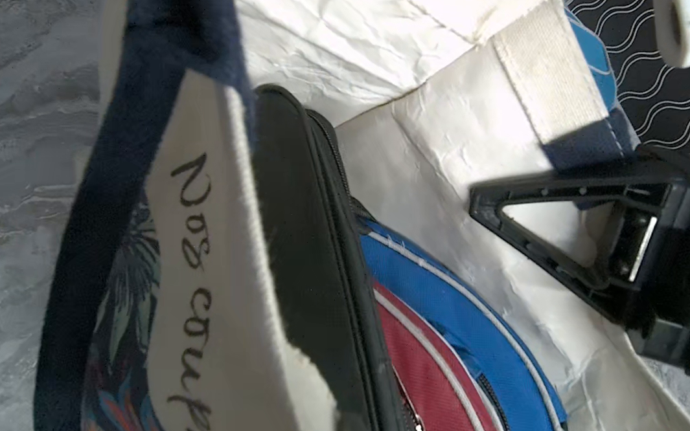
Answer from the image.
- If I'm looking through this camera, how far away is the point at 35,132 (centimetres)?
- 31.5 cm
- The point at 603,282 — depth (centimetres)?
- 21.7 cm
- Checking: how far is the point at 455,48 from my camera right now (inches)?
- 8.0 in
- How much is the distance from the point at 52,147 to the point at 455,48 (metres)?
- 0.292 m
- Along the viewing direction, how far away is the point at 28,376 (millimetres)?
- 269 mm
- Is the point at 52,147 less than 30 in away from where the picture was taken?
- yes
